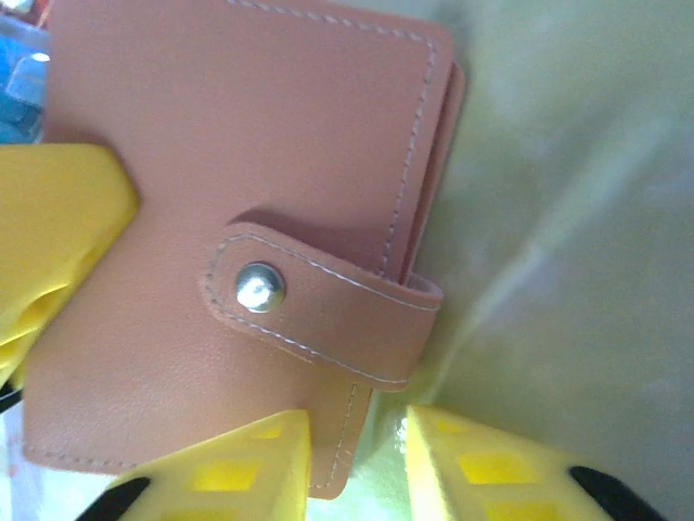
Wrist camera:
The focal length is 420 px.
What distance is there between the surface at column 208, row 279 and the card holder at column 217, row 141?
1: 10 centimetres
2: 5 centimetres
3: 3 centimetres
=> 3
In three-dimensional space, how far apart are the surface at column 576, row 453 and the surface at column 579, row 154?
1: 5 centimetres
2: 3 centimetres
=> 1
How far does the card holder at column 217, row 141 lie from the point of view of this shot?
1: 8 centimetres
2: 5 centimetres
=> 1
What's the depth of the surface at column 341, row 318 in this frame?
1: 8 centimetres
2: 14 centimetres
=> 1
If you measured straight from the surface at column 609, row 293 to the surface at column 341, row 318 with a ruler, what would you get?
1: 2 centimetres
2: 5 centimetres
=> 2
